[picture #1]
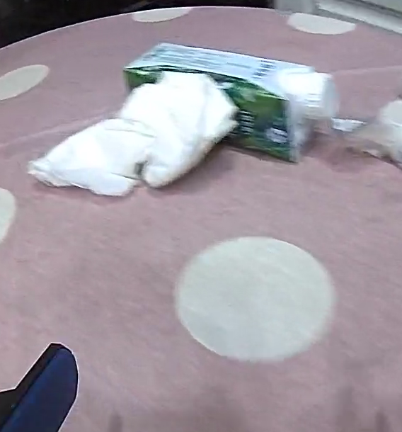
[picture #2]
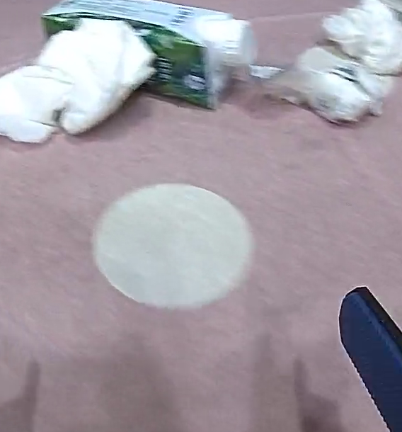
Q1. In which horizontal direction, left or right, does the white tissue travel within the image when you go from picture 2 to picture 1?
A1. right

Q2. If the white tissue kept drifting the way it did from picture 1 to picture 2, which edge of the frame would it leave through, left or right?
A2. left

